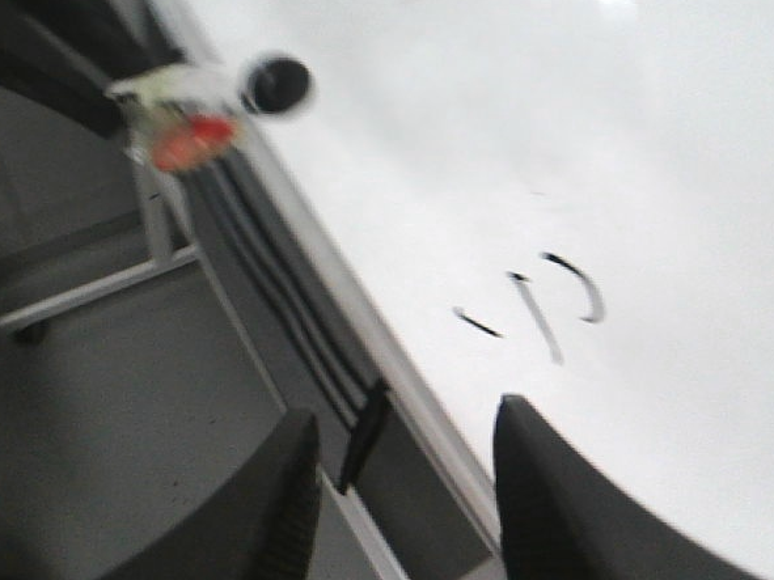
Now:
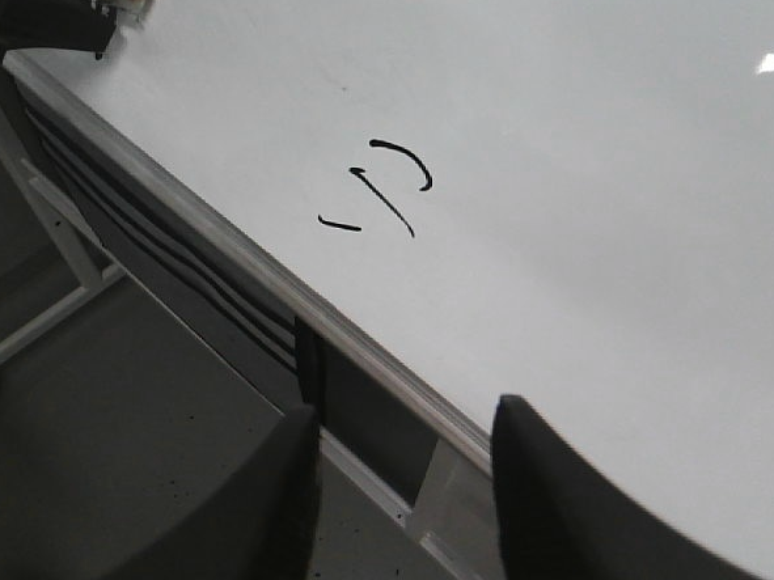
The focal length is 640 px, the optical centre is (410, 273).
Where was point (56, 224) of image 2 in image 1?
[152, 197]
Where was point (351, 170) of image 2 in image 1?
[513, 276]
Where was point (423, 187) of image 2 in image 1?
[588, 318]
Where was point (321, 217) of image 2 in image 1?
[459, 310]
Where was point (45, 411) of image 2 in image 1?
[77, 369]
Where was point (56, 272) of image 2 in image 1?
[132, 239]
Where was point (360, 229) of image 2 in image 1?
[498, 335]
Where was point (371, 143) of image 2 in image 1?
[546, 256]
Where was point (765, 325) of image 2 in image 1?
out of view
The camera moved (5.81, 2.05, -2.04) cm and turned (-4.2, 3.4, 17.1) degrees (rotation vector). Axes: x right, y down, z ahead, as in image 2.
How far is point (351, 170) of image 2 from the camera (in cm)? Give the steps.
Same point in image 1: (513, 276)
Lens distortion: small
With the camera's turn undone = (513, 276) rotated by (4.2, -3.4, -17.1) degrees = (465, 205)
Parallax in x = 465 - 351 = 114 px
Pixels from centre = 465 - 410 = 55 px
Depth = (focal length * move right - pixels from centre * move ahead) / parallax = (640 * 5.81 - 55 * (-2.04)) / 114 = (3718.4 - (-112.2)) / 114 = 3830.6 / 114 = 33.6 cm
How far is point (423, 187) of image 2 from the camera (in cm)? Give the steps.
Same point in image 1: (588, 318)
Lens distortion: small
With the camera's turn undone = (588, 318) rotated by (4.2, -3.4, -17.1) degrees = (547, 223)
Parallax in x = 547 - 423 = 124 px
Pixels from centre = 547 - 410 = 137 px
Depth = (focal length * move right - pixels from centre * move ahead) / parallax = (640 * 5.81 - 137 * (-2.04)) / 124 = (3718.4 - (-279.48)) / 124 = 3997.88 / 124 = 32.2 cm
